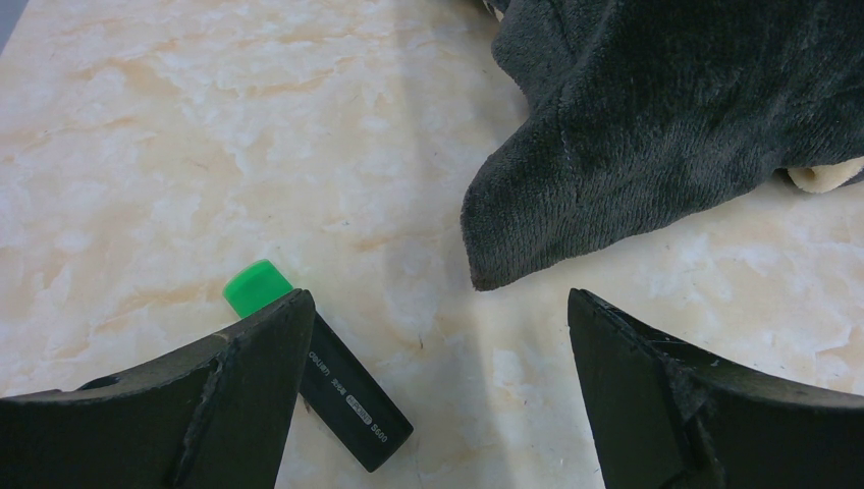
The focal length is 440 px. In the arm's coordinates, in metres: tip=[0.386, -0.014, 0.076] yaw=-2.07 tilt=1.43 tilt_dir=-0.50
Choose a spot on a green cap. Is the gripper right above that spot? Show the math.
Green cap: at (259, 284)
Where the gripper would land: (444, 358)
Gap right in the image: about -0.084 m
Gap up in the image: about 0.028 m
Image right, in the arm's axes = (cos(yaw), sin(yaw)) = (cos(-2.07), sin(-2.07)) = (-0.479, -0.878)
Image up, in the arm's axes = (-sin(yaw), cos(yaw)) = (0.878, -0.479)
Move = gap right * image right + gap up * image up = -0.084 * (-0.479, -0.878) + 0.028 * (0.878, -0.479) = (0.065, 0.060) m
Goal = tip + move = (0.386, -0.014) + (0.065, 0.060) = (0.451, 0.046) m
Distance to move = sqrt(0.065^2 + 0.060^2) = 0.088 m
Lined up (within 0.02 m)? 0.088 >= 0.02, so no
